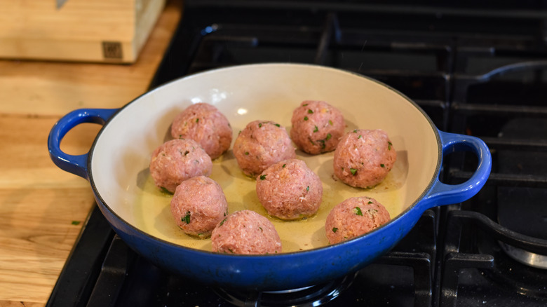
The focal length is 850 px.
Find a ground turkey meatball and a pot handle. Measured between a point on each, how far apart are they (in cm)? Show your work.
Ground turkey meatball: pixel (245, 235), depth ~ 64.3 cm
Pot handle: pixel (472, 182), depth ~ 65.2 cm
Offset in the image plane ~ 17.8 cm
Depth offset = 65.2 - 64.3 = 0.9 cm
Straight-line distance = sqrt(offset in the image plane**2 + depth offset**2) = sqrt(17.8**2 + 0.9**2) = 17.8 cm
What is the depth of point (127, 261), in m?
0.690
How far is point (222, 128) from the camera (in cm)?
78.8
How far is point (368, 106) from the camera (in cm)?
81.0
